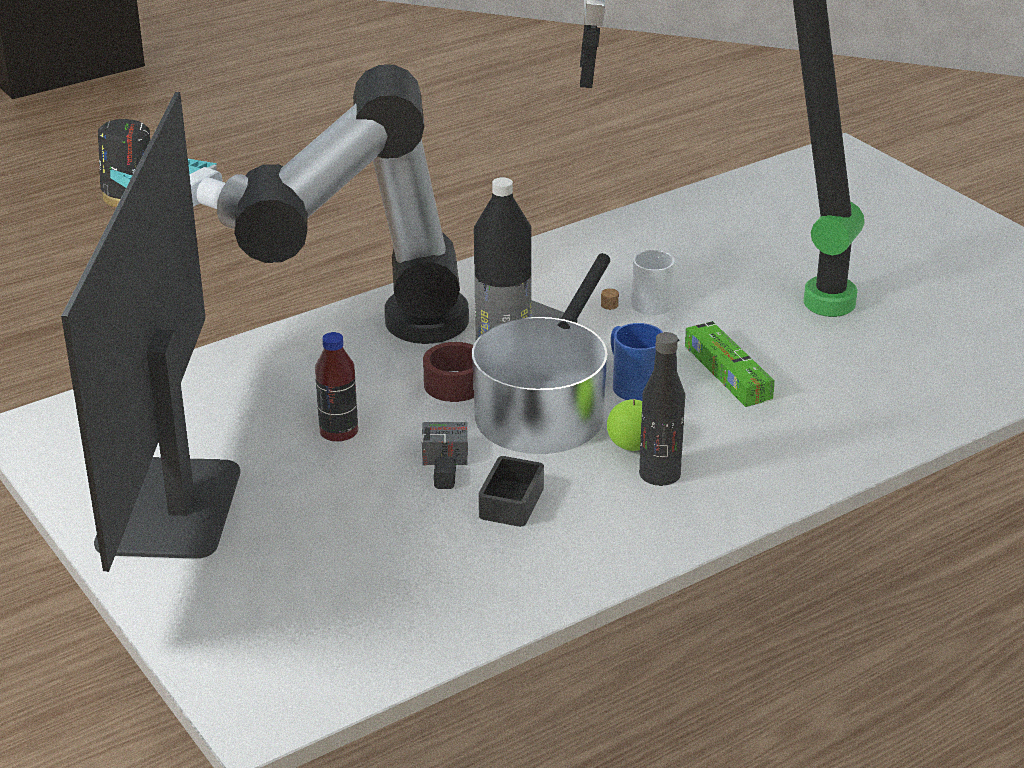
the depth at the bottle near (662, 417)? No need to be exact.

255 centimetres.

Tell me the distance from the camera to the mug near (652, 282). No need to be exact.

297 centimetres.

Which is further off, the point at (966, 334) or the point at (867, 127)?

The point at (867, 127).

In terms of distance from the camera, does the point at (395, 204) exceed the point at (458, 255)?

No.

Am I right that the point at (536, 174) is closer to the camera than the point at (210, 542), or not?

No.

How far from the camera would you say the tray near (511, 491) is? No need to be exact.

260 centimetres.

